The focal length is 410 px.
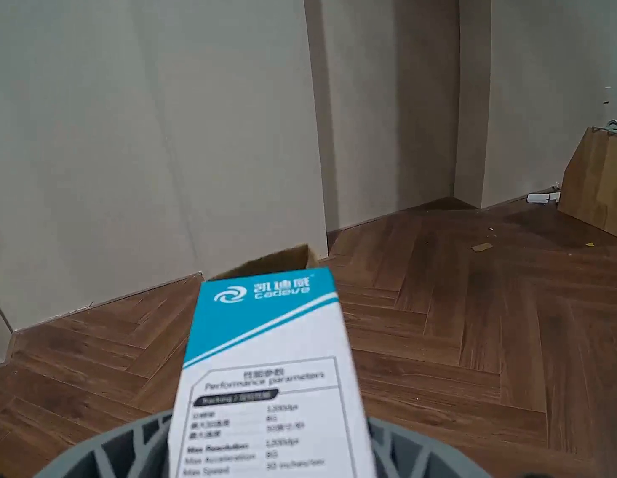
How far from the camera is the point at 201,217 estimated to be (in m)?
1.407

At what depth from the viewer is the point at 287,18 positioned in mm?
1298

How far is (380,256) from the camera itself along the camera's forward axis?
5.363 feet

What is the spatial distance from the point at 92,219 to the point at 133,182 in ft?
0.659

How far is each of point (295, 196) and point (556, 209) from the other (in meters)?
1.216

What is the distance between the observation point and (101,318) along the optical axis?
4.752 ft

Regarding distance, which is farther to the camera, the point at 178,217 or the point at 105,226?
the point at 178,217

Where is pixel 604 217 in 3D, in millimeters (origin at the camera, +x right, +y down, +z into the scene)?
(1212, -110, 1635)

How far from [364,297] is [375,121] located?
2.586ft

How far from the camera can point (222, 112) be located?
1314mm

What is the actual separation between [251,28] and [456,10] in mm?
991

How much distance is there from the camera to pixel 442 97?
1.874 m

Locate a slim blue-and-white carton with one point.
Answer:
[266, 439]

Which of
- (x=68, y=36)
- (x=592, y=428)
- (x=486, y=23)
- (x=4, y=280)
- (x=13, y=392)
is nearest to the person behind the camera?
(x=592, y=428)

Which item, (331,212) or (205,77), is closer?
(205,77)

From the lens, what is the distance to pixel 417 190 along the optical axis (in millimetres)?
2003

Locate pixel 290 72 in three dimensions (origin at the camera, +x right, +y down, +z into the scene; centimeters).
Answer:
(-5.4, -54.3, 136.5)

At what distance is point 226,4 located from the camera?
1209 mm
